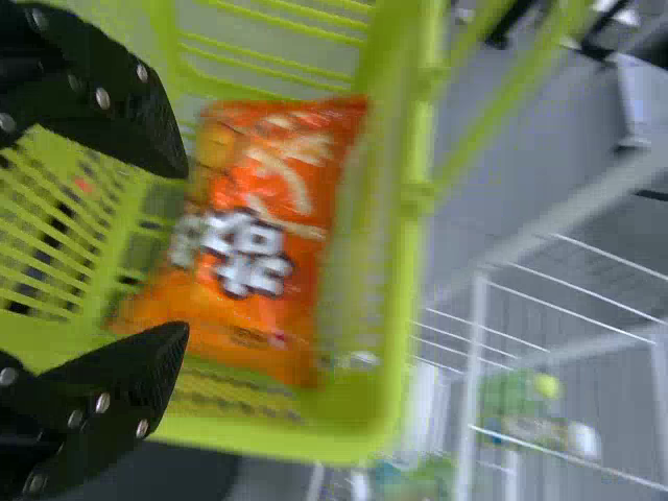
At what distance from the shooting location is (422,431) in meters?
0.684

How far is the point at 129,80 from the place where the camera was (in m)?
0.095

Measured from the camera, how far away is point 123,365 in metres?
0.123

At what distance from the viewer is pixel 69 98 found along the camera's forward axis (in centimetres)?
7.8

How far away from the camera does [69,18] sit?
7.8 centimetres

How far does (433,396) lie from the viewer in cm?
73.0

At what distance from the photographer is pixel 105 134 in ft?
0.323

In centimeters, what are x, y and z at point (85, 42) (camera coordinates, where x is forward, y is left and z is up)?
(8.2, 5.1, 4.1)

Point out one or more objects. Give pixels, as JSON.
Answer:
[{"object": "orange snack bag", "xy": [256, 240]}]

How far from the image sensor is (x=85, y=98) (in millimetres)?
82
